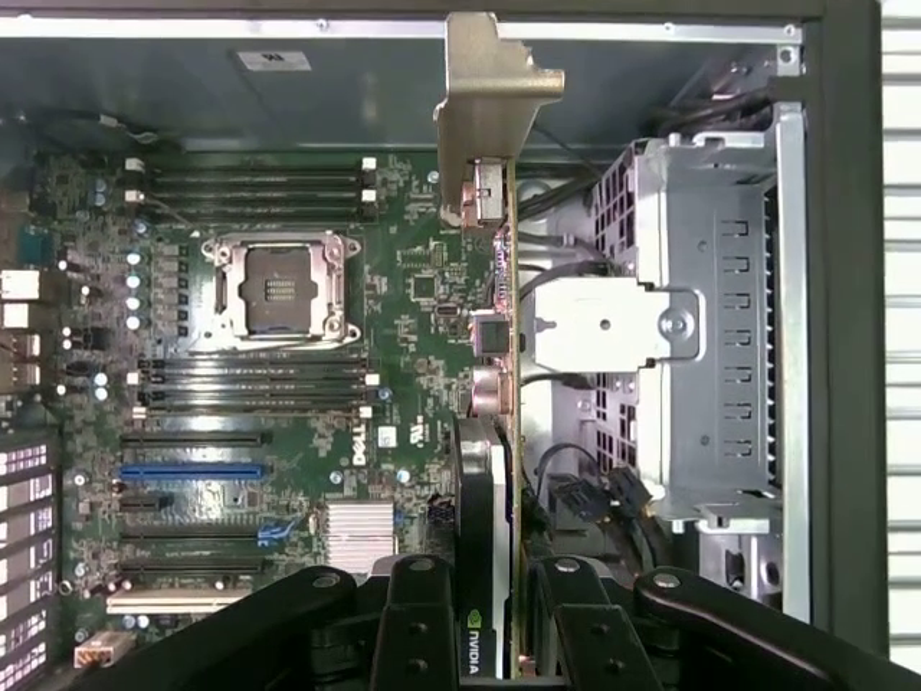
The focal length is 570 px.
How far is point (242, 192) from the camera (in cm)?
36.6
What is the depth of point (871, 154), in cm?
22.5
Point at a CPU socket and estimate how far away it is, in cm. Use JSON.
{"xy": [279, 281], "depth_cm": 36.5}
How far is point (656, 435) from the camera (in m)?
0.29
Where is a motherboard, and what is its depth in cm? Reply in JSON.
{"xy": [256, 380], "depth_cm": 36.4}
